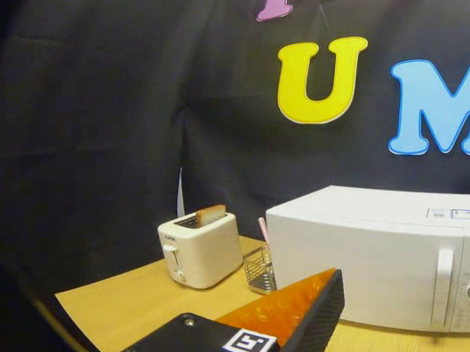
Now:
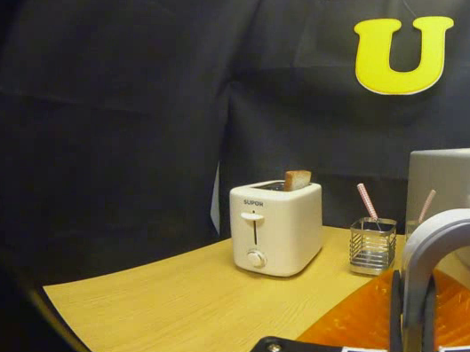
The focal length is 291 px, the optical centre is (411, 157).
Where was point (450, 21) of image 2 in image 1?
[363, 42]
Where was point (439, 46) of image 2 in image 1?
[351, 71]
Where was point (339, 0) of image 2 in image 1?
[270, 22]
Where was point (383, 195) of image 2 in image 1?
hidden
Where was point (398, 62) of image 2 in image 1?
[313, 90]
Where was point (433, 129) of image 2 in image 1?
[348, 156]
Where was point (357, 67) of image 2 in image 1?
[279, 96]
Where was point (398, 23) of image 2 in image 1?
[316, 47]
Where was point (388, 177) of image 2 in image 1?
hidden
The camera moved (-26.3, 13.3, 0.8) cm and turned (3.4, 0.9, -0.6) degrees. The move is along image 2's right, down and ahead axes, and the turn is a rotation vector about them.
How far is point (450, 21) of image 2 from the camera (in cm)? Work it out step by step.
In image 1: (363, 42)
Lens distortion: too large to triangulate
Depth ≈ 80.9 cm
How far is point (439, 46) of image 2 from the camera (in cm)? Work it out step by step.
In image 1: (351, 71)
Lens distortion: too large to triangulate
Depth ≈ 80.4 cm
